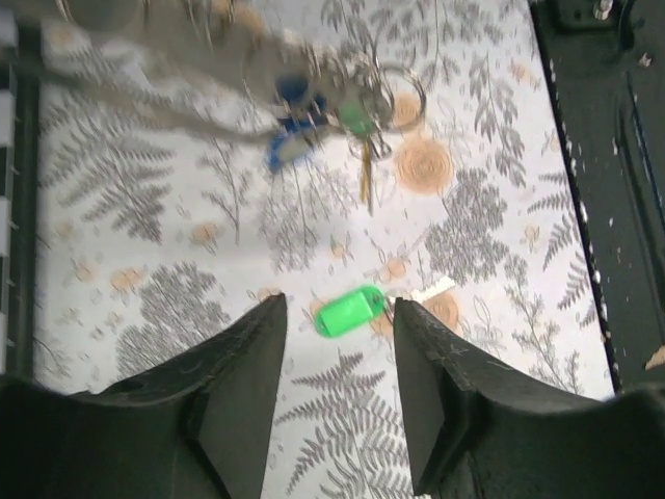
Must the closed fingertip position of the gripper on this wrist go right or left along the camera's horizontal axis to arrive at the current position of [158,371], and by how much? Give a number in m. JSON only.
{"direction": "left", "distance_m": 0.035}

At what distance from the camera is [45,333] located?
288mm

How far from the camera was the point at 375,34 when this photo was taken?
340 millimetres

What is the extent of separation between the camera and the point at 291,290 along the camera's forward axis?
11.89 inches

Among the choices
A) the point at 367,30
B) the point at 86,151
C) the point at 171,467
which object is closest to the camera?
the point at 171,467

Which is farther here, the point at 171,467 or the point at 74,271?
the point at 74,271

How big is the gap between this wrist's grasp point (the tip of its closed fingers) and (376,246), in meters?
0.17

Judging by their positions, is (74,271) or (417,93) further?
(417,93)

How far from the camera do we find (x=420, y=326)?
0.366 feet

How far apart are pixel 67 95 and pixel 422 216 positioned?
26.5 cm

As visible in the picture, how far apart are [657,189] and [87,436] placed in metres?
0.40

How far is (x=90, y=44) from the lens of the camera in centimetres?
32.5

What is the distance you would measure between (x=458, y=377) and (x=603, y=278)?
0.29 m

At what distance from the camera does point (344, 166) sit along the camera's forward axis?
12.60 inches

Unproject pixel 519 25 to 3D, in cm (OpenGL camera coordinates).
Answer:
(14.8, 17.8, -35.0)

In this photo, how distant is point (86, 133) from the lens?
313mm

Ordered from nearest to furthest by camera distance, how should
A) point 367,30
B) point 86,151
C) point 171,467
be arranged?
point 171,467 → point 86,151 → point 367,30

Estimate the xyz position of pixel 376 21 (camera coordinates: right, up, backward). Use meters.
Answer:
(0.034, 0.175, -0.342)

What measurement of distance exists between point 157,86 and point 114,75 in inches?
1.23

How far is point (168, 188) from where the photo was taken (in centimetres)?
31.0

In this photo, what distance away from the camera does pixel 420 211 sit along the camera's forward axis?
0.32m

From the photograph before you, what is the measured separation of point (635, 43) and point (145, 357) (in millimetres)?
435

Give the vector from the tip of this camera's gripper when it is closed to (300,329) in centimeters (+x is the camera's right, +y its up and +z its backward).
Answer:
(-2.3, -3.3, -14.9)

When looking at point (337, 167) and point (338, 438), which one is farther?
point (337, 167)

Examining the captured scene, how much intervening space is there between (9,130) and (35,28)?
0.246 feet

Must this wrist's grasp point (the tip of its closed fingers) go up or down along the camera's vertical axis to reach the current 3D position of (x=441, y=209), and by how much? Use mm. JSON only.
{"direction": "up", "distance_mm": 49}

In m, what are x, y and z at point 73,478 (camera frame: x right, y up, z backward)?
(-0.024, -0.021, -0.042)
